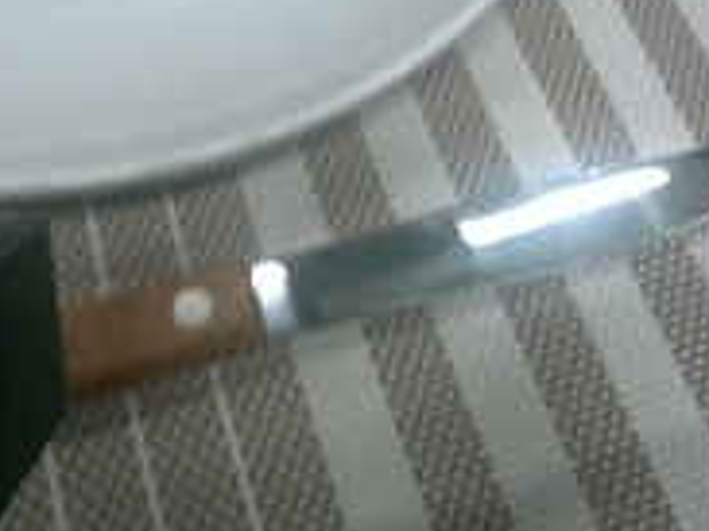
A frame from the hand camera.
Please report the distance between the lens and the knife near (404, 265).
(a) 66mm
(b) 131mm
(b) 131mm
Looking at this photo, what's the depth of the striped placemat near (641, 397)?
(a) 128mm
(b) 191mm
(a) 128mm
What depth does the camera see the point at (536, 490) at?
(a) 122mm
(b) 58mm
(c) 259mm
(a) 122mm
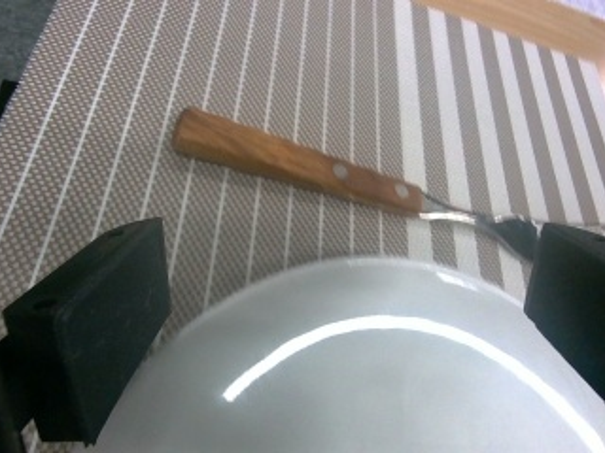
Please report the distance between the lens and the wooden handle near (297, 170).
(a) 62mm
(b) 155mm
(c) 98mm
(b) 155mm
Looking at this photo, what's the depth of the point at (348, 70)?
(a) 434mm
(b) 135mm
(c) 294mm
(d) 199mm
(d) 199mm
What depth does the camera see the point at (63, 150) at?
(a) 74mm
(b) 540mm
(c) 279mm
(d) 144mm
(d) 144mm
